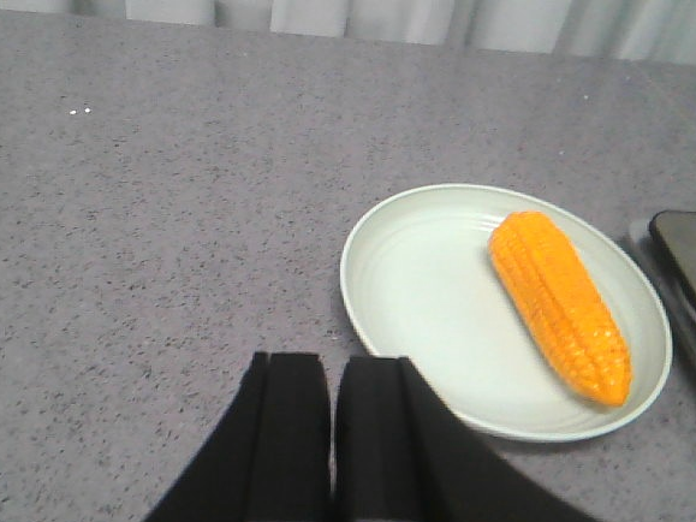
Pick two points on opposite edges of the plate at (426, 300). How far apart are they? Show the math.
Actual size ≈ 19.5 cm
Edge pixels: (371, 209), (645, 409)
Size in the image = √((645 − 371)² + (409 − 209)²) = 339 px
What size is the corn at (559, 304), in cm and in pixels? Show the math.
Actual size ≈ 13.2 cm
Edge pixels: (510, 214), (616, 406)
Size in the image = √((616 − 510)² + (406 − 214)²) = 219 px
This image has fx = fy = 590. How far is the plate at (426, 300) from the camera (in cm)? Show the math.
Depth = focal length × actual size / size in the image = 590 × 19.5 / 339 = 33.9 cm
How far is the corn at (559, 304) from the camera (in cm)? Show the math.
Depth = focal length × actual size / size in the image = 590 × 13.2 / 219 = 35.6 cm
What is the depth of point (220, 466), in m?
0.079
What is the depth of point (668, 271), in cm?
39.3
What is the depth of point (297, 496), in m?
0.076
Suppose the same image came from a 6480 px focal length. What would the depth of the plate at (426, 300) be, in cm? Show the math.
Depth = focal length × actual size / size in the image = 6480 × 19.5 / 339 = 372.7 cm
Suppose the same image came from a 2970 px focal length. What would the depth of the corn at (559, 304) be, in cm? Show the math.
Depth = focal length × actual size / size in the image = 2970 × 13.2 / 219 = 179.0 cm
